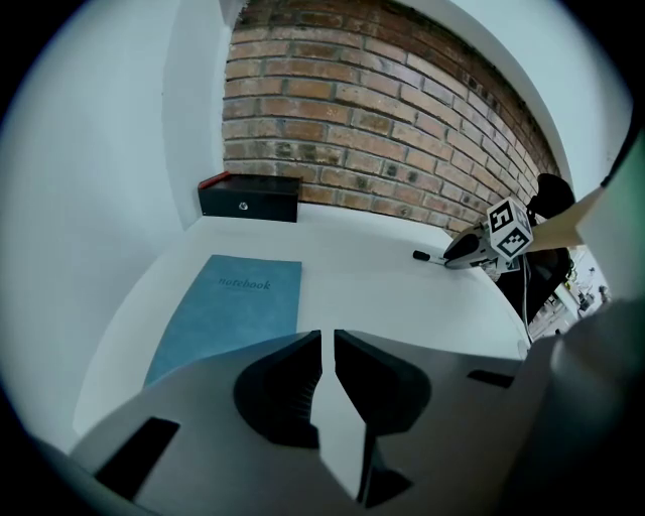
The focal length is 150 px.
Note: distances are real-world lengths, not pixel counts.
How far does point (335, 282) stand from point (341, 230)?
166 mm

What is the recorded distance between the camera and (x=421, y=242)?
0.387 meters

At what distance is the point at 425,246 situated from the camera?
14.76 inches

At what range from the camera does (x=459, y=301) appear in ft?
0.758

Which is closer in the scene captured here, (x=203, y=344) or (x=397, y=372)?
(x=397, y=372)

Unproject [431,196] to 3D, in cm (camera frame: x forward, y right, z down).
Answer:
(45.8, 38.1, -21.6)

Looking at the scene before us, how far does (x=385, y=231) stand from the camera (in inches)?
15.63

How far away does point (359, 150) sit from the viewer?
374 mm

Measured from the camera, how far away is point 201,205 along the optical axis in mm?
299

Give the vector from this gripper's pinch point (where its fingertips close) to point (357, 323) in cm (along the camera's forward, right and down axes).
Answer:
(7.0, 3.3, 3.0)

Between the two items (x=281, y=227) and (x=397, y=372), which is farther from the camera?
(x=281, y=227)

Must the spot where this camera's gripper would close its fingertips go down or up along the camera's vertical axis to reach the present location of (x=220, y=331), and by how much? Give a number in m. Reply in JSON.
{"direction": "down", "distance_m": 0.024}

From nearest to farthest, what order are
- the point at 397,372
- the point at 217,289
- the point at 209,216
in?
the point at 397,372 < the point at 217,289 < the point at 209,216

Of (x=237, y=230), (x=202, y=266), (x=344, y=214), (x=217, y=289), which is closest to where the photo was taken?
(x=217, y=289)

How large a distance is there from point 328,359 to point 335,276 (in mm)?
122

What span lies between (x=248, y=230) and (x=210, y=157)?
0.251 metres

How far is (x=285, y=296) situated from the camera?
0.179 meters

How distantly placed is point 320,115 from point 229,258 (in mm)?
408

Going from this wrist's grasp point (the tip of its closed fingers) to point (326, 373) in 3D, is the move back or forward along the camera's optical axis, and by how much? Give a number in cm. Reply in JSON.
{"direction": "forward", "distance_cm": 2.2}

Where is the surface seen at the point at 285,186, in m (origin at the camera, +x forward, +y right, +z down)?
(0.336, -0.093, -0.164)

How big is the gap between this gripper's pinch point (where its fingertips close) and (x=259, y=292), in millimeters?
112

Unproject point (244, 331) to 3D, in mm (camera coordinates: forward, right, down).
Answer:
(137, -83, 77)

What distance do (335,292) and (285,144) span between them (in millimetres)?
402

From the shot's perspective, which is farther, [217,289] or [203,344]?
[217,289]

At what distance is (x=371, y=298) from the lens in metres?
0.213

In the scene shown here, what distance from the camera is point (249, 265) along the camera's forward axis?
0.686 ft

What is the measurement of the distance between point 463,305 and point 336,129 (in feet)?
1.657
